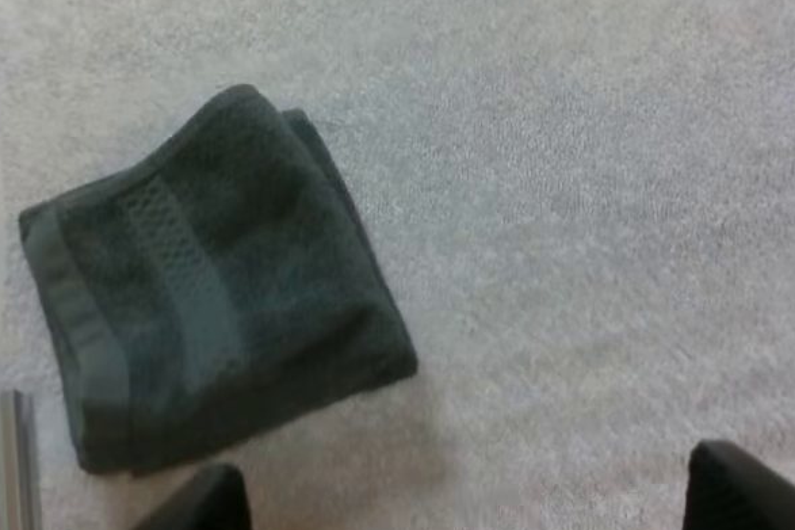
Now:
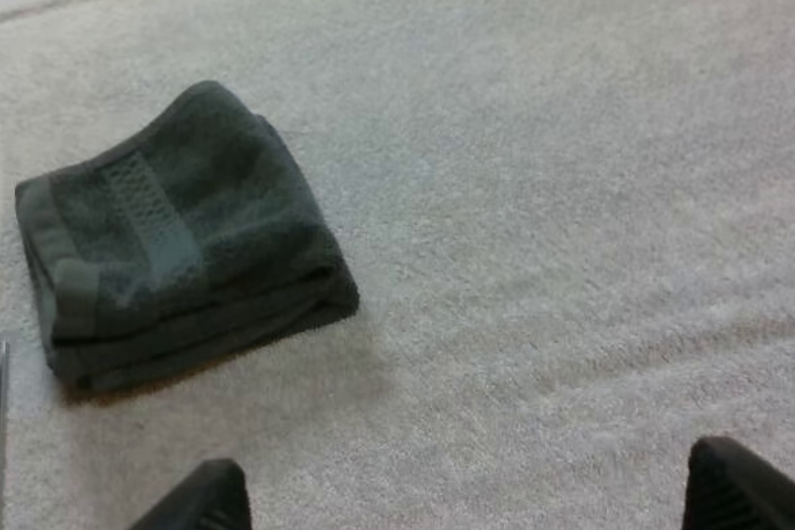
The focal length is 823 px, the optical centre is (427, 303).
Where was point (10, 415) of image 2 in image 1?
[42, 484]
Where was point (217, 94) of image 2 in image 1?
[248, 108]
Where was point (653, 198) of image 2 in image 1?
[761, 236]
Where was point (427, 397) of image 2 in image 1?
[494, 490]
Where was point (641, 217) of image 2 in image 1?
[745, 263]
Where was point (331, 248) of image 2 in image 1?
[388, 331]
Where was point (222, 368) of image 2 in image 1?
[268, 440]
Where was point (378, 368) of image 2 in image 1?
[439, 447]
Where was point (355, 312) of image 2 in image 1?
[413, 375]
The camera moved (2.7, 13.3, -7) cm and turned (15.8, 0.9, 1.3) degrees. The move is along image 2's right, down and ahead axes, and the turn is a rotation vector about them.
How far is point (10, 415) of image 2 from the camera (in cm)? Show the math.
In image 1: (42, 484)
Lens distortion: small
Without the rotation = (42, 484) rotated by (-15.8, -0.9, -1.3) degrees = (-10, 757)
Shift in y = 757 − 415 = 342 px
Pixels from centre = 757 − 303 = 454 px
Depth = (focal length × move down − pixels from centre × move ahead) ÷ shift = (823 × 13.3 − 454 × (-7)) ÷ 342 = (10945.9 − (-3178)) ÷ 342 = 14123.9 ÷ 342 = 41.3 cm
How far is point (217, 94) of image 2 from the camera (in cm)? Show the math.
In image 1: (248, 108)
Lens distortion: small
Without the rotation = (248, 108) rotated by (-15.8, -0.9, -1.3) degrees = (237, 342)
Shift in y = 342 − 94 = 248 px
Pixels from centre = 342 − 303 = 39 px
Depth = (focal length × move down − pixels from centre × move ahead) ÷ shift = (823 × 13.3 − 39 × (-7)) ÷ 248 = (10945.9 − (-273)) ÷ 248 = 11218.9 ÷ 248 = 45.2 cm
